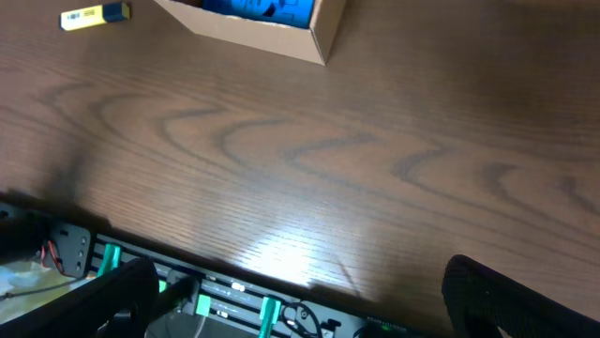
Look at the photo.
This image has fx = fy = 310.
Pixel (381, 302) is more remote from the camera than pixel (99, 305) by 0.287 m.
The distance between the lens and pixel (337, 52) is 0.377 m.
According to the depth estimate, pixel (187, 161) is 0.416 m from the camera.
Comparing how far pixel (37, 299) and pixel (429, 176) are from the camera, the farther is pixel (37, 299).
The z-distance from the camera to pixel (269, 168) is 0.392 m.
